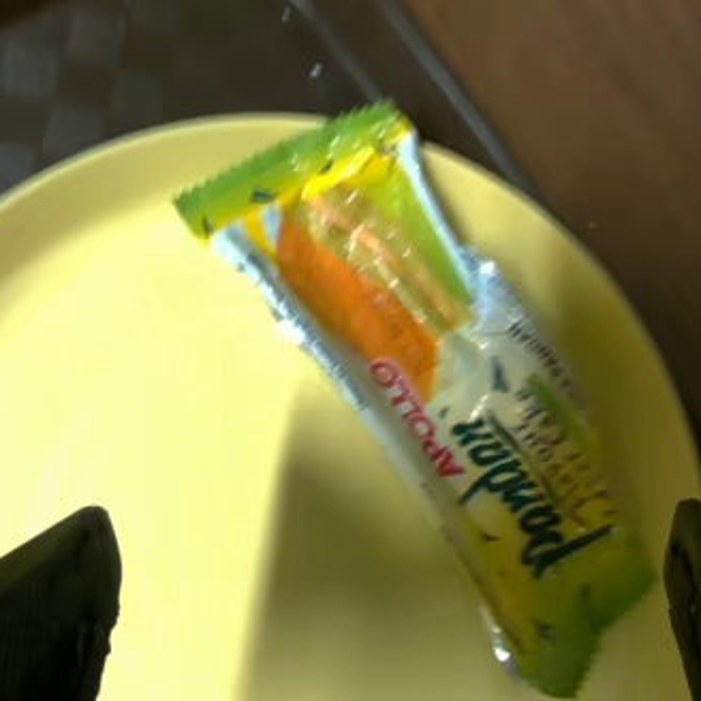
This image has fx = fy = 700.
The wrapper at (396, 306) is at a depth of 152 millimeters.
Along its own axes, the gripper should go toward the wrapper by 4 millimeters to the right and 9 millimeters up.
